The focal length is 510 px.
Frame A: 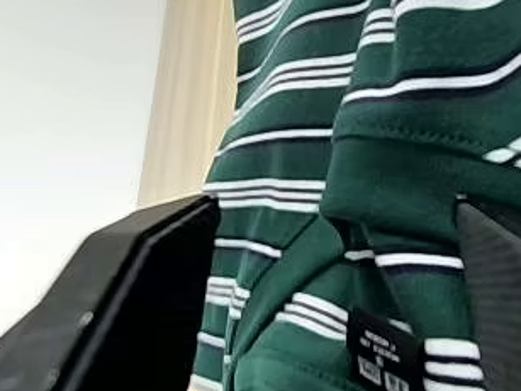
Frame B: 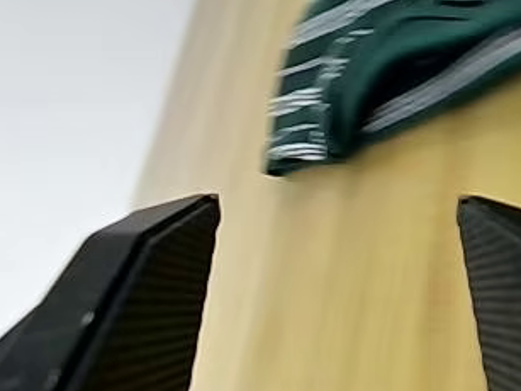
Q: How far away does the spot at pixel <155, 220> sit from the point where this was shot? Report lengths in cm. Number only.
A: 8.2
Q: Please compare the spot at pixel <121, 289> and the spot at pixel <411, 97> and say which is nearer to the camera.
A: spot at pixel <121, 289>
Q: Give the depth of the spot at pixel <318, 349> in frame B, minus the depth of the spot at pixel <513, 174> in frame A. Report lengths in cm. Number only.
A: 15.2
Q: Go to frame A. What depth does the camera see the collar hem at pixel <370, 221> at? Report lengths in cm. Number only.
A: 11.3
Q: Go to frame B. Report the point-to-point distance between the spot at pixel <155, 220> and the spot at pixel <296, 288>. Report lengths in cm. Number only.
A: 19.4
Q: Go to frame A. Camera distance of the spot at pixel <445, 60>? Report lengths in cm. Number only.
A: 9.7
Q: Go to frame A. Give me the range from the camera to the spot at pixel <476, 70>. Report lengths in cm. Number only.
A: 9.2
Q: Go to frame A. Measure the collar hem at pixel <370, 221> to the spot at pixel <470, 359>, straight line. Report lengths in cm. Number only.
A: 3.4
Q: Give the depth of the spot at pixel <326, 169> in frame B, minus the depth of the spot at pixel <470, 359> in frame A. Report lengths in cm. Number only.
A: 18.1
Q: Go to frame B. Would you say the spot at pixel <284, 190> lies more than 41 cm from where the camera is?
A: no
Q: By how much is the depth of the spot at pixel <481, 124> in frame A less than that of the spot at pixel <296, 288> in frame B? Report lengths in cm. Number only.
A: 17.8
